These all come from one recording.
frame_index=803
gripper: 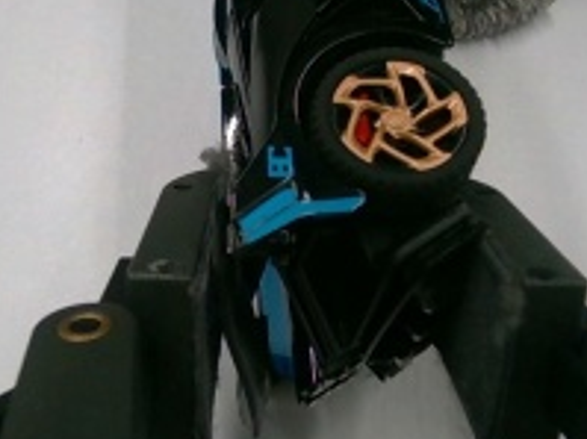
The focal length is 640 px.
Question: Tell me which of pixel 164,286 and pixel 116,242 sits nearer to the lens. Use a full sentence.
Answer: Of pixel 164,286 and pixel 116,242, the shallower in depth is pixel 164,286.

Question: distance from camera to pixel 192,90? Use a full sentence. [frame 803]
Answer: From where the picture was taken, pixel 192,90 is about 16.1 centimetres away.

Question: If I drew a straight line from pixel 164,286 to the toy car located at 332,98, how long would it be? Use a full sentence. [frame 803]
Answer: The actual distance between pixel 164,286 and the toy car located at 332,98 is close to 2.8 centimetres.

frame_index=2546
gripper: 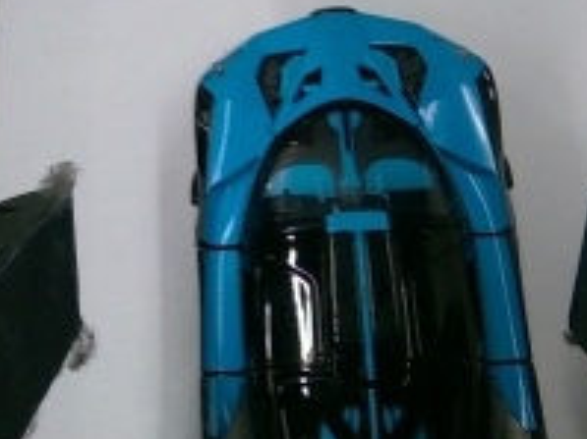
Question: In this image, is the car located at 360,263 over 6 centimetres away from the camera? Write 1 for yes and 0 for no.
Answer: 1

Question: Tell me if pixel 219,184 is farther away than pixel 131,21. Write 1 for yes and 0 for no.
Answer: 0

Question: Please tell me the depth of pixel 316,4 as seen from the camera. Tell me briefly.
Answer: The depth at pixel 316,4 is 17.6 centimetres.

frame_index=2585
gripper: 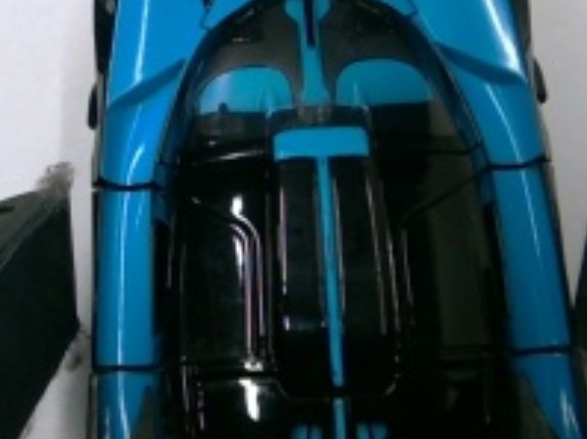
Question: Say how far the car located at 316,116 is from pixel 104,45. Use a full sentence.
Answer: A straight line from the car located at 316,116 to pixel 104,45 would be 3.4 centimetres long.

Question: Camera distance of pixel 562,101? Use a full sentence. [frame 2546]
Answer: Relative to the camera, pixel 562,101 sits at a depth of 16.3 centimetres.

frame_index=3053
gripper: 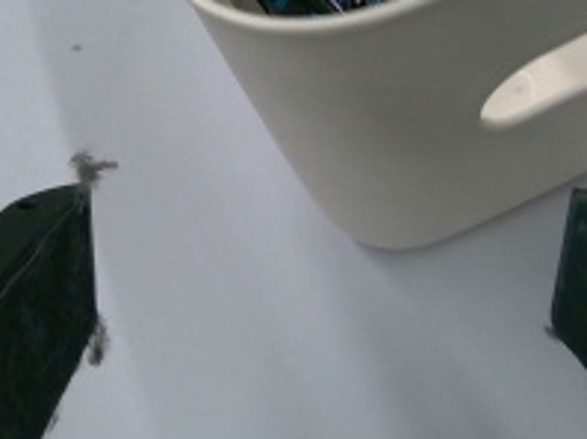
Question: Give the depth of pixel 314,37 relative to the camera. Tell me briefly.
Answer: The photo places pixel 314,37 at a depth of 10.0 centimetres.

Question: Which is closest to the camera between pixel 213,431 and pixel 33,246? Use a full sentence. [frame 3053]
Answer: Looking at pixel 213,431 and pixel 33,246, what sits nearer the lens is pixel 33,246.

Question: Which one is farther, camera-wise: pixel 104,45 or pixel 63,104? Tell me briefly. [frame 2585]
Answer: For pixel 104,45 versus pixel 63,104, the deeper object is pixel 63,104.

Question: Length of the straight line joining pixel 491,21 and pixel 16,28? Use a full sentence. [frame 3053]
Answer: A straight line from pixel 491,21 to pixel 16,28 would be 28.7 centimetres long.

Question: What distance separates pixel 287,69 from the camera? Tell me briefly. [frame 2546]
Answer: Pixel 287,69 is at a depth of 14.7 centimetres.

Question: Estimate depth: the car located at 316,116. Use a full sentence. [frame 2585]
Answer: In camera coordinates, the car located at 316,116 has a depth of 7.4 centimetres.

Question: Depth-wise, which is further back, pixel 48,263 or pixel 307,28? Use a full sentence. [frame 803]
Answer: Given pixel 48,263 and pixel 307,28, the farther one from the lens is pixel 48,263.

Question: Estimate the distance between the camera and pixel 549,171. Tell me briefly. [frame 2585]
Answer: The distance from the camera to pixel 549,171 is 8.1 centimetres.

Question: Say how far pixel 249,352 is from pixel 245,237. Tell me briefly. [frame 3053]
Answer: The distance of pixel 249,352 from pixel 245,237 is about 4.4 centimetres.

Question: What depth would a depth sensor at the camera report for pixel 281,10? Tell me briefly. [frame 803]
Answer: The z-distance from the camera to pixel 281,10 is 8.4 centimetres.

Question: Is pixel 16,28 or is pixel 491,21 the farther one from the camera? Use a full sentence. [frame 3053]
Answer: Seen from the camera, of pixel 16,28 and pixel 491,21 the further one is pixel 16,28.

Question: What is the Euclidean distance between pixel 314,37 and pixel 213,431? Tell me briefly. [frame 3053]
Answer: The distance separating pixel 314,37 and pixel 213,431 is roughly 16.8 centimetres.

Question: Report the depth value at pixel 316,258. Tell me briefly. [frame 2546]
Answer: Pixel 316,258 is at a depth of 12.4 centimetres.

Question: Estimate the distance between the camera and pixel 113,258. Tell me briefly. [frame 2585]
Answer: The camera sees pixel 113,258 at a depth of 7.5 centimetres.

